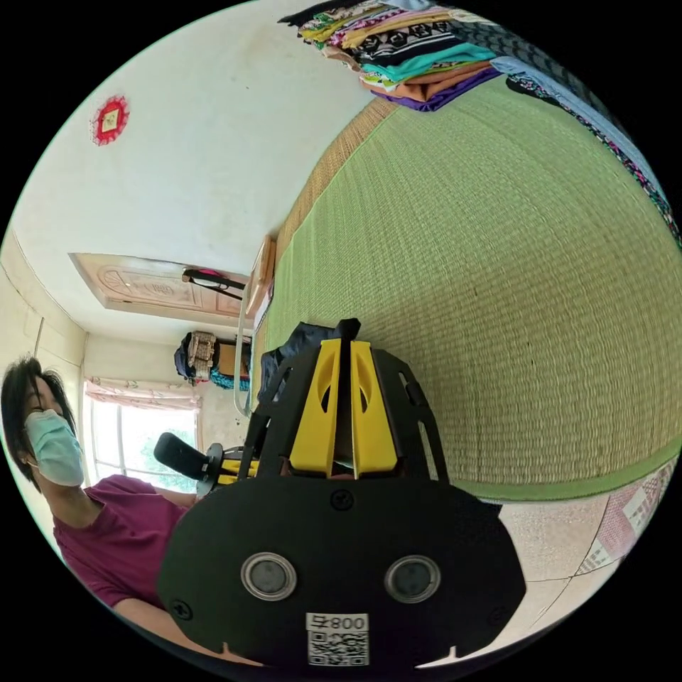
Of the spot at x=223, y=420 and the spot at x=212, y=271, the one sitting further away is the spot at x=223, y=420.
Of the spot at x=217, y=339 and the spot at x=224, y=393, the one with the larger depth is the spot at x=224, y=393.
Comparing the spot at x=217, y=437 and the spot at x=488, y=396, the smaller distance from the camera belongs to the spot at x=488, y=396.
